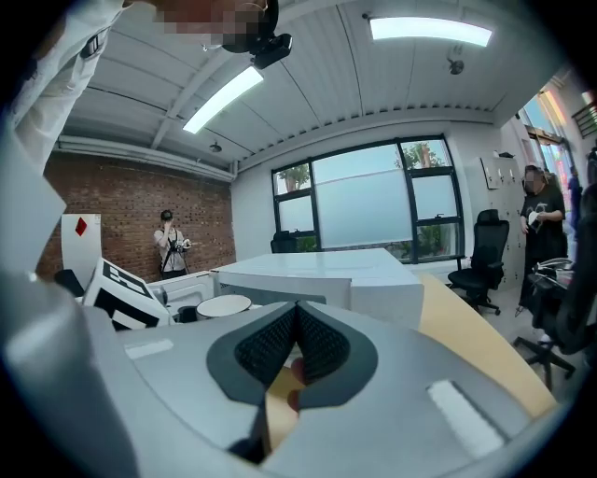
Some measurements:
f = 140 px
Prompt: Depth of pixel (x=371, y=213) from the viewer in m?
Response: 2.19m.

Prompt: Please report the distance between the lens and pixel (x=172, y=193). (Unit: m)
Response: 1.98m.

Prompt: How far is pixel (x=284, y=130) from me, looking through this camera in m?
Response: 2.09m.

Prompt: Estimate depth: pixel (x=415, y=267). (Unit: m)
Response: 1.84m.

Prompt: Please report the distance between the lens and pixel (x=422, y=243). (Unit: m)
Response: 1.87m.

Prompt: Find the depth of pixel (x=322, y=241). (Unit: m)
Response: 2.58m.

Prompt: pixel (x=242, y=248) further than 1.6m from cam
Answer yes or no.
Response: Yes.

